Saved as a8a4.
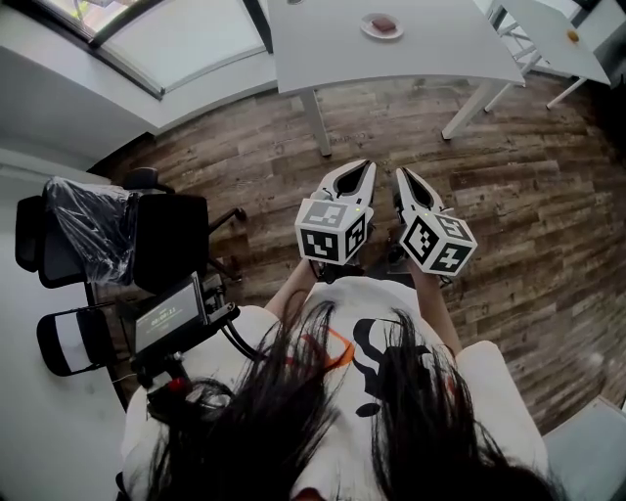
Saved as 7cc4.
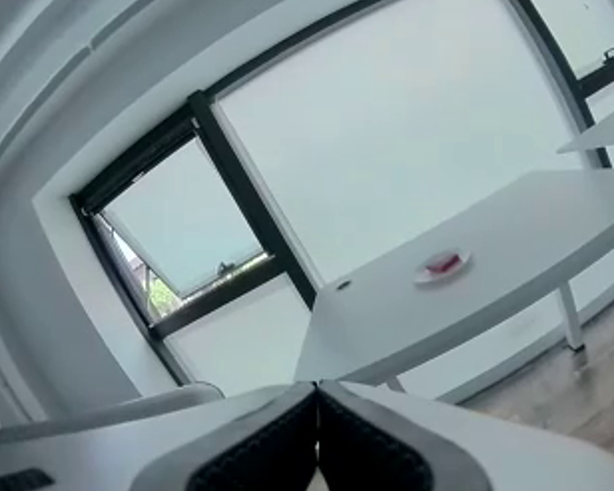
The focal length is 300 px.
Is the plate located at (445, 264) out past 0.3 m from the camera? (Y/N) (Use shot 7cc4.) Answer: Y
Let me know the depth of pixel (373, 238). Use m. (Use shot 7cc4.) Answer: Looking through the camera, pixel (373, 238) is about 1.37 m away.
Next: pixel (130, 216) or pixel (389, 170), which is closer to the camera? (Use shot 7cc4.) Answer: Depth-wise, of pixel (130, 216) and pixel (389, 170), the nearer is pixel (389, 170).
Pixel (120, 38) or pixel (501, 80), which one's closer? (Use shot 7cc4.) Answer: For pixel (501, 80) versus pixel (120, 38), closer to the camera is pixel (120, 38).
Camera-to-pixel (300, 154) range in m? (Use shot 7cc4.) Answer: The camera depth at pixel (300, 154) is 1.33 m.
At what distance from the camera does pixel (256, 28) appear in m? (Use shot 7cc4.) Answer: Looking through the camera, pixel (256, 28) is about 1.00 m away.
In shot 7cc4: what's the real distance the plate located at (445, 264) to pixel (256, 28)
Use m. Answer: Between the plate located at (445, 264) and pixel (256, 28), the distance is 1.08 m.
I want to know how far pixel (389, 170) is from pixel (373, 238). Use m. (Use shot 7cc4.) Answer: Going straight from pixel (389, 170) to pixel (373, 238) covers 0.32 m.
